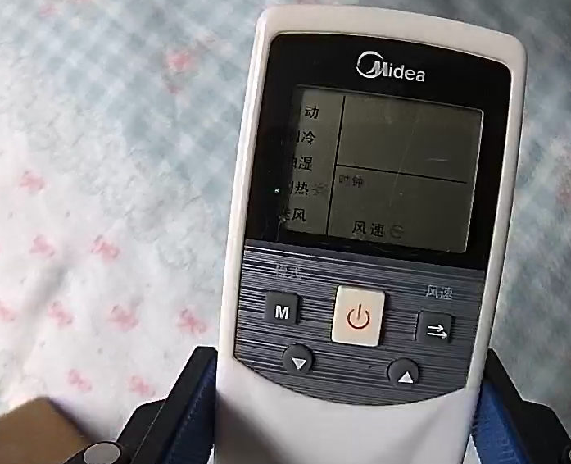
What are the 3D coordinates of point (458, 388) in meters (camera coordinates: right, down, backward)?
(0.036, 0.033, -0.100)

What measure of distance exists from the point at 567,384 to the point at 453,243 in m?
0.206

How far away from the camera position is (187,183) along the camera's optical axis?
265mm

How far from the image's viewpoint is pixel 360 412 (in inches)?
4.09

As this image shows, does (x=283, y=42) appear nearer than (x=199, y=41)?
Yes

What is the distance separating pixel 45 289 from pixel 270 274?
8.27 inches

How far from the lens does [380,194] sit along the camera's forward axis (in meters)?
0.102

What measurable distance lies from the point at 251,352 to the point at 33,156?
0.228 meters

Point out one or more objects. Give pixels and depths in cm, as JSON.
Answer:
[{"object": "white Midea remote control", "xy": [369, 253], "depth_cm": 10.3}]

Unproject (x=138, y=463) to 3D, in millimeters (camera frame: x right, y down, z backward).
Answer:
(-26, 40, -78)

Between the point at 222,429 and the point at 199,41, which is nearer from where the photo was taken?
the point at 222,429

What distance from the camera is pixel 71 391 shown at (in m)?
0.261

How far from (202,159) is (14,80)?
14.0cm

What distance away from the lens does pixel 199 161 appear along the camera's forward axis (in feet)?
0.871

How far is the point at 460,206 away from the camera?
0.325 feet

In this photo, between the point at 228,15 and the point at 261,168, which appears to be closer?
the point at 261,168

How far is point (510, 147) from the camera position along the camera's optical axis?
9.7 cm

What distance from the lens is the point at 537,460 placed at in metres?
0.074
